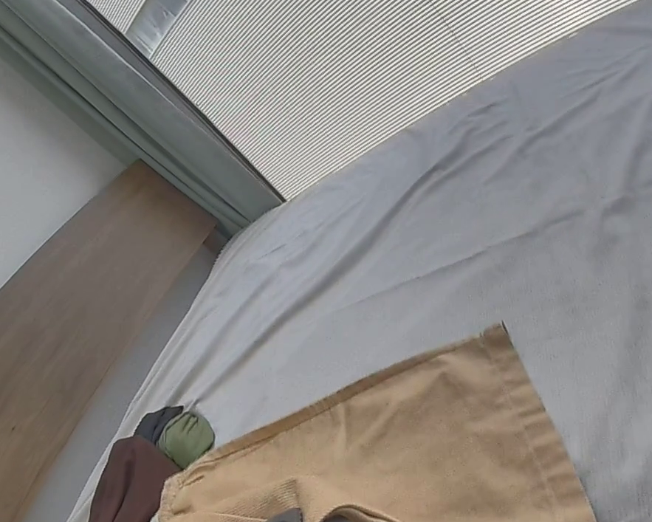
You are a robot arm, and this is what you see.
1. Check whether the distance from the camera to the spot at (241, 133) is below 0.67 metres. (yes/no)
No
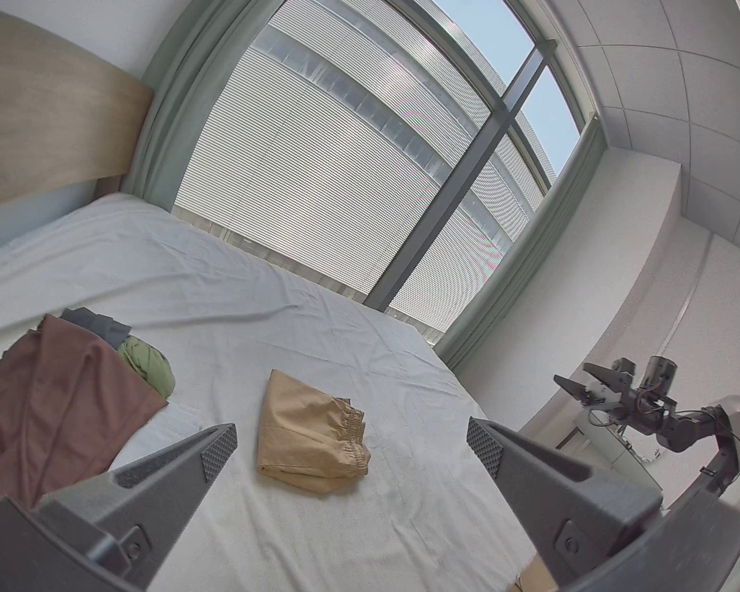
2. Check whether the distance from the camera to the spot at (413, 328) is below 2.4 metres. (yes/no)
Yes
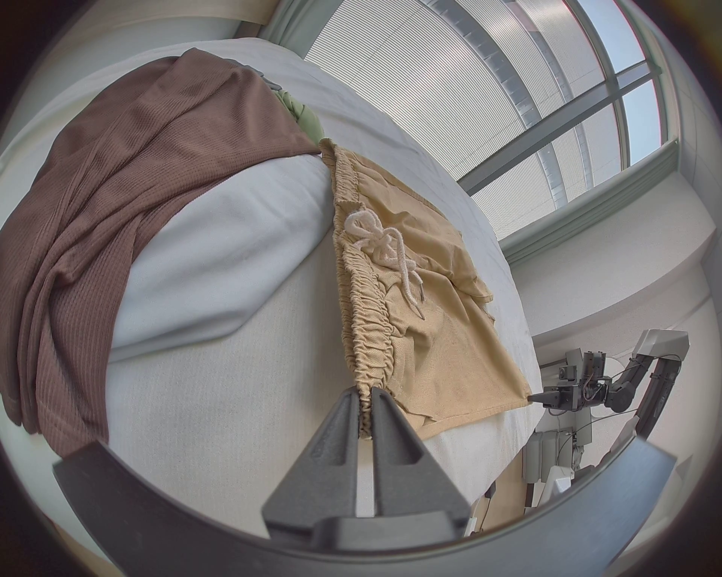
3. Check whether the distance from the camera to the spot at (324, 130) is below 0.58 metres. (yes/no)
Yes
